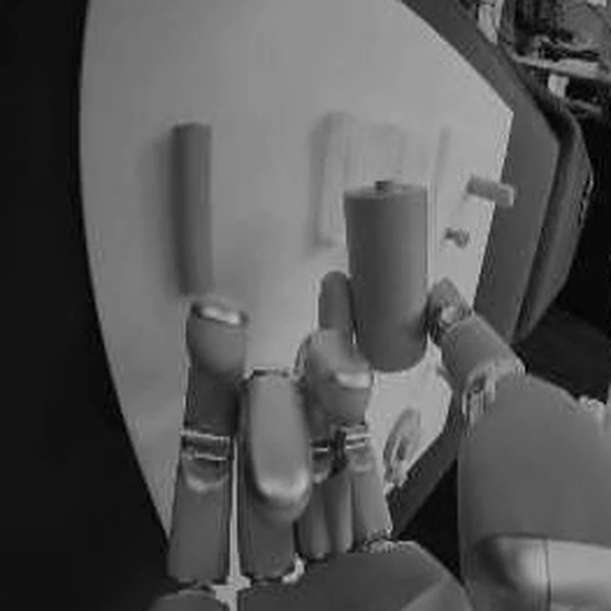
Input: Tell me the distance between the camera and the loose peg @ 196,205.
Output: Roughly 112mm from the viewpoint.
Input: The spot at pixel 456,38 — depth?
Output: The camera is 196mm from the spot at pixel 456,38.
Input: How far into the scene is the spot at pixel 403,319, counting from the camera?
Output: Roughly 116mm.
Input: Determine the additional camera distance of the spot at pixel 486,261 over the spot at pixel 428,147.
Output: I'd say 151mm.
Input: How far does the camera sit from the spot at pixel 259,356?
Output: Close to 171mm.
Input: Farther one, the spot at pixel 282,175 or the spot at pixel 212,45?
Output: The spot at pixel 282,175 sits farther back.
